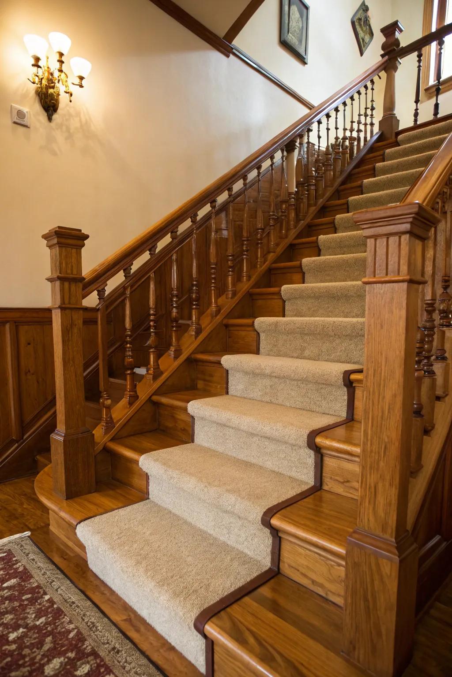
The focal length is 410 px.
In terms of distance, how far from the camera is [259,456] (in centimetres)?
156

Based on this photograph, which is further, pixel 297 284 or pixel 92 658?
pixel 297 284

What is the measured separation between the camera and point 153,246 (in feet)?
6.49

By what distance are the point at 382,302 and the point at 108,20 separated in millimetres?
3081

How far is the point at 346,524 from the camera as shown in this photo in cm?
113

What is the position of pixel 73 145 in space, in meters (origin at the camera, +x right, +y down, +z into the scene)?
(-1.00, -1.27, 2.67)

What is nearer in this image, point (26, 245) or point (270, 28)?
point (26, 245)

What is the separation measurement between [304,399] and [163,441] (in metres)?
0.68

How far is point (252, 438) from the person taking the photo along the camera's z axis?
1.58 metres

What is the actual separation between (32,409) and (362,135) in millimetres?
5266

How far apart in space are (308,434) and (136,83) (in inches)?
115

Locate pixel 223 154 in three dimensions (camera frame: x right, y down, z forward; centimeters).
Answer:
(-2, -167, 371)

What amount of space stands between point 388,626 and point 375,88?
22.3 feet

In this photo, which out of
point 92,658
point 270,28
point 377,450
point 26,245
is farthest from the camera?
point 270,28

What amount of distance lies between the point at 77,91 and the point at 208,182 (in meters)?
1.24

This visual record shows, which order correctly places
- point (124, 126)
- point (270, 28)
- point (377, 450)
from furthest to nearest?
1. point (270, 28)
2. point (124, 126)
3. point (377, 450)

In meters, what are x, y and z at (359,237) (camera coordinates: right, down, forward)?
(0.80, -0.61, 2.46)

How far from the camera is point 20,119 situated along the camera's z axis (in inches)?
95.2

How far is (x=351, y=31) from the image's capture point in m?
5.39

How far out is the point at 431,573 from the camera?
1271mm

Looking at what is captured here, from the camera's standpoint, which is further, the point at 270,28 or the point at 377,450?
the point at 270,28

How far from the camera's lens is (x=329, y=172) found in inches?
132

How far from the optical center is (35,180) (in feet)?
8.25
